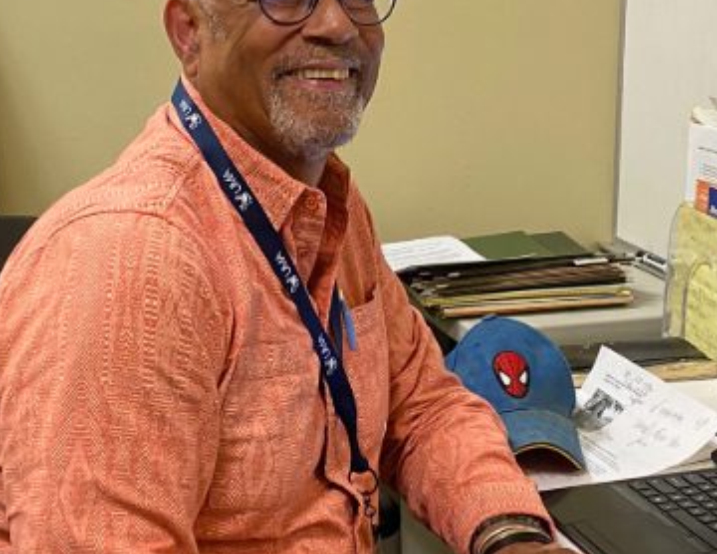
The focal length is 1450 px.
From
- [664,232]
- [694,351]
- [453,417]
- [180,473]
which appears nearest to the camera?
[180,473]

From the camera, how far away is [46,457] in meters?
1.15

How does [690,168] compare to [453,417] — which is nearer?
[453,417]

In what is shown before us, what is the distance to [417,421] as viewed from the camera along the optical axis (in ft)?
5.36

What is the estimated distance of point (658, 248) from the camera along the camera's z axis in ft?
8.56

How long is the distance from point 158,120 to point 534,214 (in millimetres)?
1522

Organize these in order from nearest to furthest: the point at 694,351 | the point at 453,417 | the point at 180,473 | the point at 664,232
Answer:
the point at 180,473 < the point at 453,417 < the point at 694,351 < the point at 664,232

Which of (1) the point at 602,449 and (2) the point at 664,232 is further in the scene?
(2) the point at 664,232

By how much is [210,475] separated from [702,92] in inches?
56.1

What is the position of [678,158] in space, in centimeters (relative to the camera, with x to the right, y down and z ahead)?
(56, -21, 251)

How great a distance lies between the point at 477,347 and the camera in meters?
1.82

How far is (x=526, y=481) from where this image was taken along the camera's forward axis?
152cm

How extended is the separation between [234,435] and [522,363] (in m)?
0.57

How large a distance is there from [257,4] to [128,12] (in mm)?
1215

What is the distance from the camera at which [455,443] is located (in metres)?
1.58

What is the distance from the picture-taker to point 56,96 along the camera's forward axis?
253 cm

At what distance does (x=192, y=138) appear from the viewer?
4.39ft

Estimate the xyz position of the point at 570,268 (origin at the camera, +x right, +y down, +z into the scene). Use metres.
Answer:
(0.35, -0.01, 2.35)

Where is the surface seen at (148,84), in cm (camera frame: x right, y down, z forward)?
(-37, -34, 256)

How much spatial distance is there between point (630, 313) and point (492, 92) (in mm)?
647

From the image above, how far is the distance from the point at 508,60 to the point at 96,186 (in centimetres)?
154

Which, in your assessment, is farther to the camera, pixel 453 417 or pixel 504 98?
pixel 504 98

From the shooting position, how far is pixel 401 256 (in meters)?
2.50
